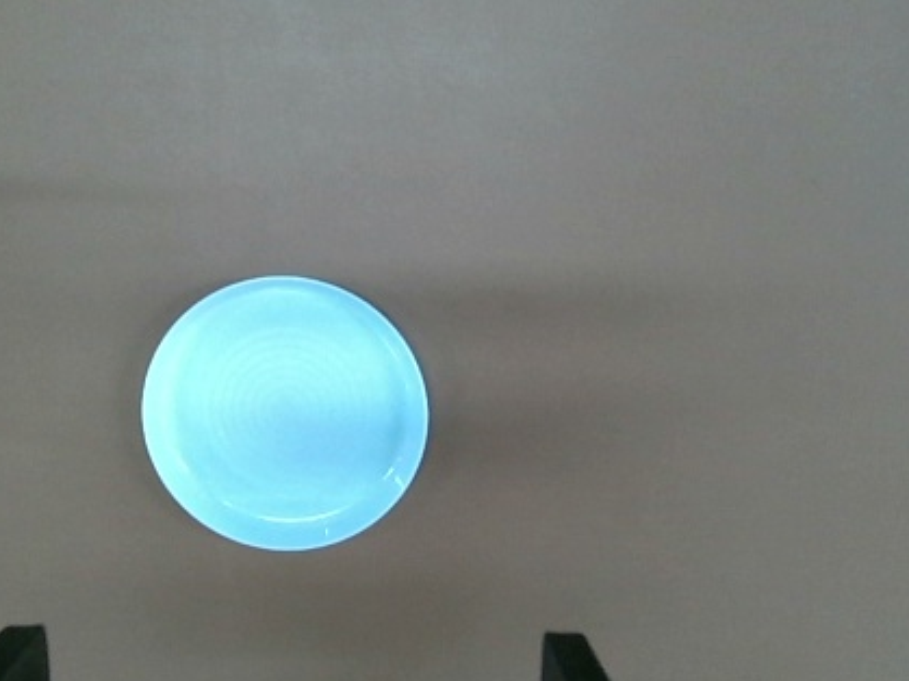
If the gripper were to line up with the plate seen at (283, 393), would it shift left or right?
Left, that's it.
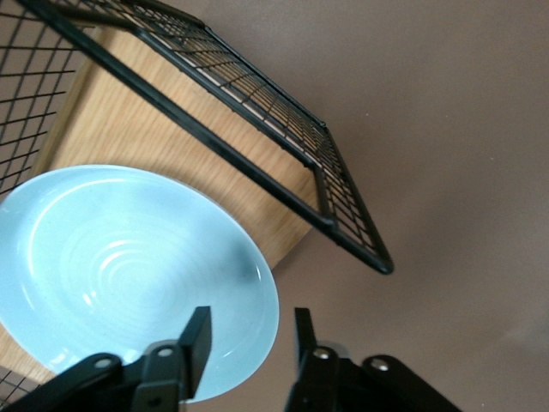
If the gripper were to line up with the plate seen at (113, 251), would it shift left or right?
Left, that's it.
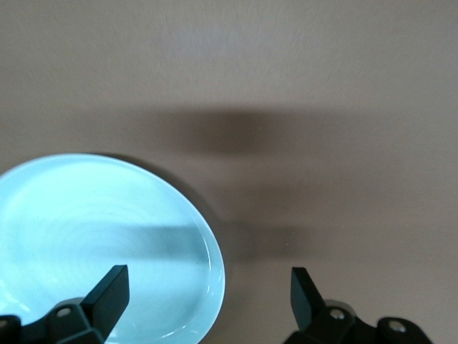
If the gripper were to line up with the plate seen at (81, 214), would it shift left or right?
Left, that's it.
